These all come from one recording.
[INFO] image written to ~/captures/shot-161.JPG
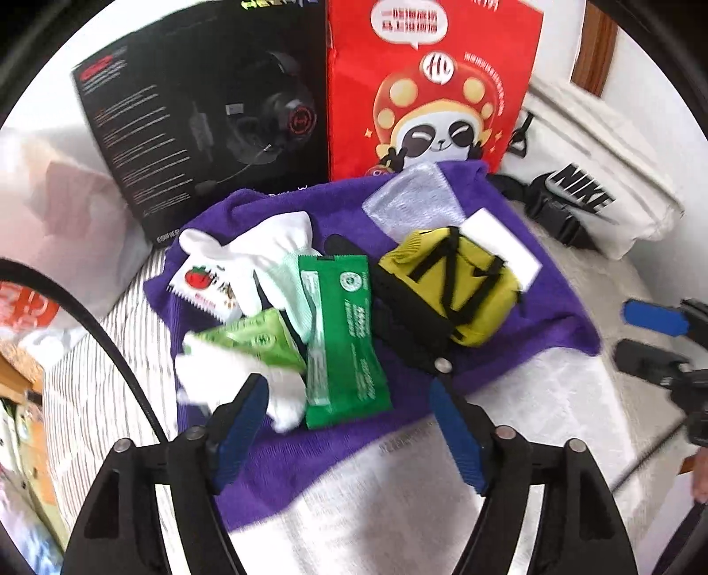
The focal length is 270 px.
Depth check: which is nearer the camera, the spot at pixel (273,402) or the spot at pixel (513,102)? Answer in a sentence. Pretty sure it's the spot at pixel (273,402).
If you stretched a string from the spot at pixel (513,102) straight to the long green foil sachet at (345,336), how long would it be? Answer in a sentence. The distance is about 32.1 cm.
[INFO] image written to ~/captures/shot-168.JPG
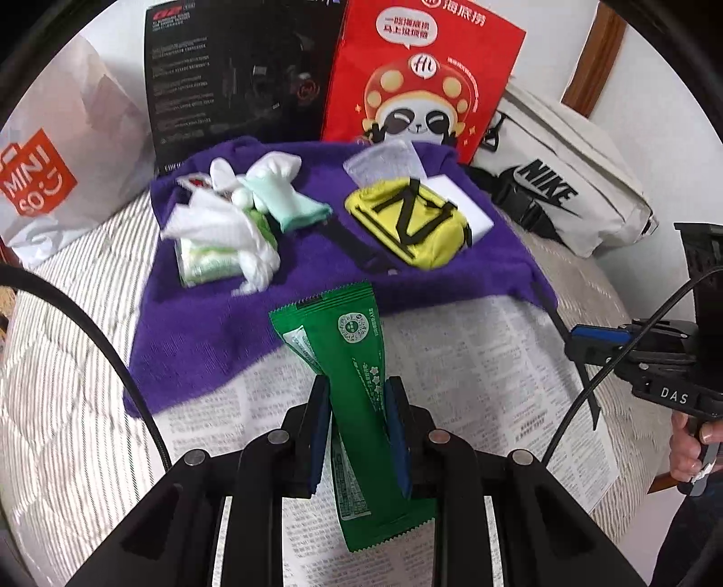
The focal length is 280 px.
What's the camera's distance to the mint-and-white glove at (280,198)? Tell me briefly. Roughly 20.6 cm.
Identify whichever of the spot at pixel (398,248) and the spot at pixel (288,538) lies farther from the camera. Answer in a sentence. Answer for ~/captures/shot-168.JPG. The spot at pixel (398,248) is the farther one.
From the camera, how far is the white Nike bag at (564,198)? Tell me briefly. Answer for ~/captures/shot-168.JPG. 29.9 cm, roughly.
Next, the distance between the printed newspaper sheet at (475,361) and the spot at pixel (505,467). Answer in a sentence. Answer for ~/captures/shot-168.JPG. The distance is about 14.6 cm.
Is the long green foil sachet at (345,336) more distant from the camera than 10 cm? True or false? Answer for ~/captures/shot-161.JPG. True
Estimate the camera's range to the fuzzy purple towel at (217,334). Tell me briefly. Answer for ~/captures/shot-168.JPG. Looks like 14.8 cm.
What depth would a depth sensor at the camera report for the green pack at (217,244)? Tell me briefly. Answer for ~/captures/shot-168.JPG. 15.0 cm or so.
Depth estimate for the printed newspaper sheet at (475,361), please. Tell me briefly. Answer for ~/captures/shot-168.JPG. Roughly 20.4 cm.
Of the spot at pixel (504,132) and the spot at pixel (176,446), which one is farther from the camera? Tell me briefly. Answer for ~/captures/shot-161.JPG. Farther: the spot at pixel (504,132)
